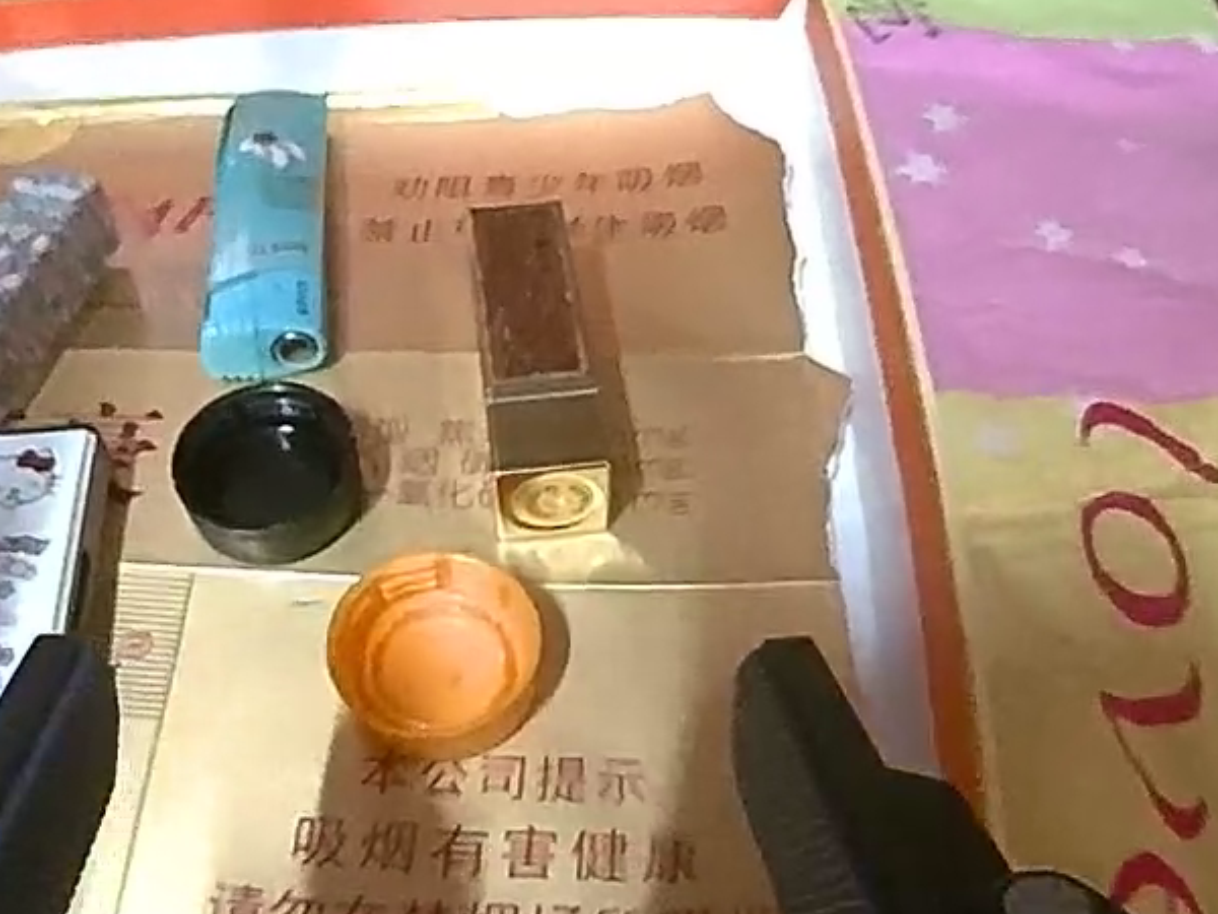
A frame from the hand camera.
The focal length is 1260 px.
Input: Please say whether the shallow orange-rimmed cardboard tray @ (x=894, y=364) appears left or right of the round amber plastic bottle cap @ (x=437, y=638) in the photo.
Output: right
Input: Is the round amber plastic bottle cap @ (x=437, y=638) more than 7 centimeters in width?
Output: nope
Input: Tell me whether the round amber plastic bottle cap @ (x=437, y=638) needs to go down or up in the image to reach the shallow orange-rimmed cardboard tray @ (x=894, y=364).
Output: up
